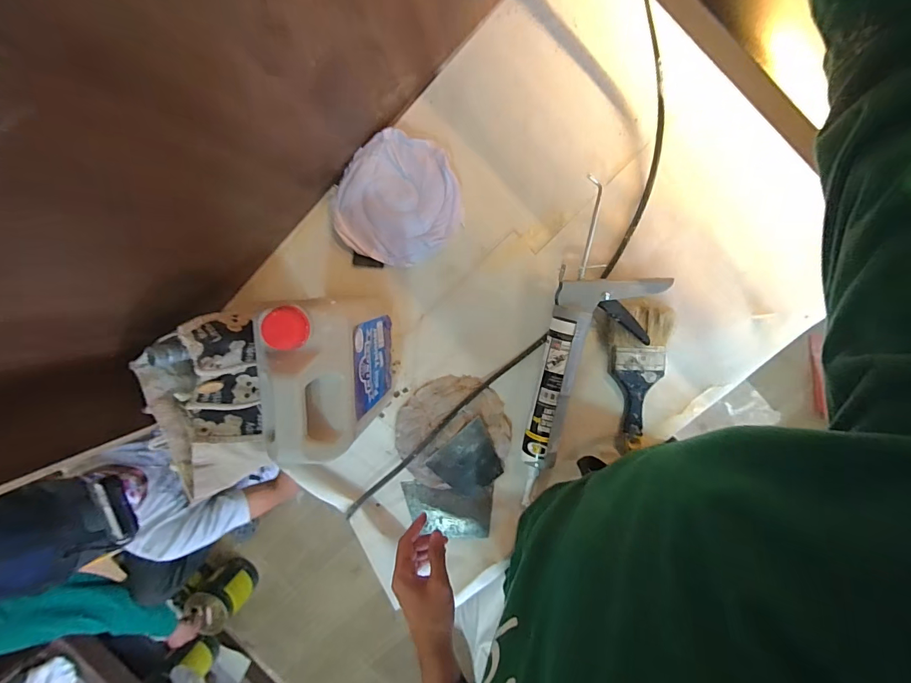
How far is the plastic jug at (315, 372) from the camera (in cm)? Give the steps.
Edges: (323, 299), (323, 462)
True span across the view ≈ 20.7 cm
Span in the image = 462 - 299 = 163 px
Focal length ≈ 430 px
Depth = focal length × true span / span in the image = 430 × 20.7 / 163 = 54.6 cm
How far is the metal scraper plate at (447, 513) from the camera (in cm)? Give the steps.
Edges: (406, 506), (491, 514)
True span across the view ≈ 13.6 cm
Span in the image = √((491 - 406)² + (514 - 506)²) = 85 px
Depth = focal length × true span / span in the image = 430 × 13.6 / 85 = 68.8 cm
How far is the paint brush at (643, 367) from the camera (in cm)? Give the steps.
Edges: (640, 299), (640, 447)
True span across the view ≈ 21.4 cm
Span in the image = 447 - 299 = 148 px
Depth = focal length × true span / span in the image = 430 × 21.4 / 148 = 62.2 cm
